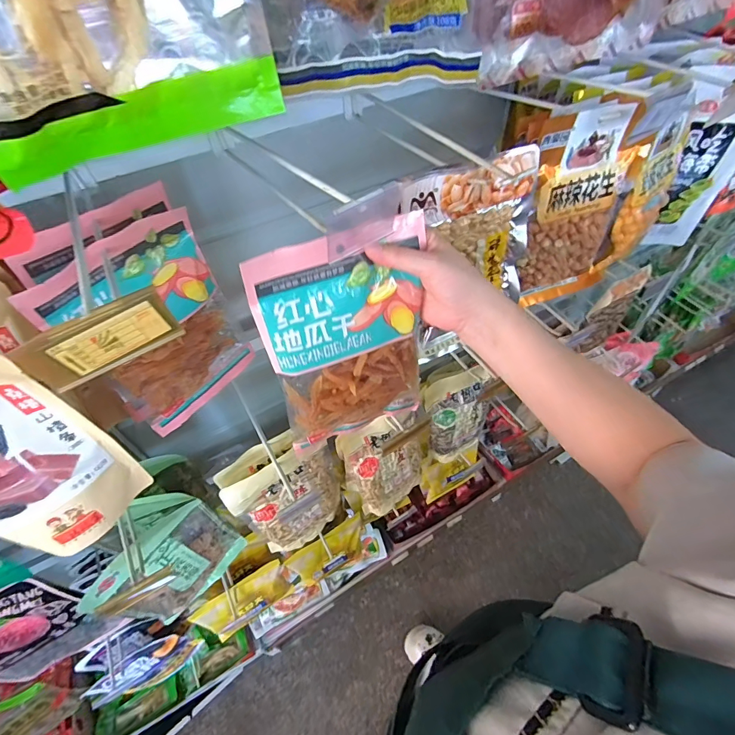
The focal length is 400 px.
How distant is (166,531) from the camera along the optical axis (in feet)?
1.820

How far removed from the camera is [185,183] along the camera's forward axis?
55.1cm

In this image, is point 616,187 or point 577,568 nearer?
point 616,187

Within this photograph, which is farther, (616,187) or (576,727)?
(616,187)

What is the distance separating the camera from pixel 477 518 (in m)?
1.523

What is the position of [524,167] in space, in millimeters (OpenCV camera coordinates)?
(161, -206, 412)

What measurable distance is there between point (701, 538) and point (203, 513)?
0.600 meters

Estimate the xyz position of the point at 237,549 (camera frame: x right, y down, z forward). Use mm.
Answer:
(-233, 326, 717)

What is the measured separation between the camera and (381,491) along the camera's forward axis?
0.725m

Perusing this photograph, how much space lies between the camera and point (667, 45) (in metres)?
0.626

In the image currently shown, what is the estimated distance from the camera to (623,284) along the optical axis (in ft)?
2.545

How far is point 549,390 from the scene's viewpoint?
1.156 ft

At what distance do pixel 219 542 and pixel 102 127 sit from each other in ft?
2.046

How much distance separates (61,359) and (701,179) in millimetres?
892

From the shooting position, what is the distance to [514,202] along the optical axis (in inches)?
16.85

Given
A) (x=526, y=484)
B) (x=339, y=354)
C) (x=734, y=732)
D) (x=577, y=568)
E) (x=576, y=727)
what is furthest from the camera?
(x=526, y=484)

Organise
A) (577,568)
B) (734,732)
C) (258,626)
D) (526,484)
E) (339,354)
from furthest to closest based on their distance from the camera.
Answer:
(526,484) > (577,568) > (258,626) > (339,354) > (734,732)

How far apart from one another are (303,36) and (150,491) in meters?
0.626

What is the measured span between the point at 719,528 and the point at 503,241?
0.331 m

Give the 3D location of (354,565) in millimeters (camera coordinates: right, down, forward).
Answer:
(-42, 614, 1238)

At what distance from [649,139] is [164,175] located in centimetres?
59.9

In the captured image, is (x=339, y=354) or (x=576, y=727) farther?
(x=339, y=354)

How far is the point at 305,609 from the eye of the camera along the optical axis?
118.2 cm
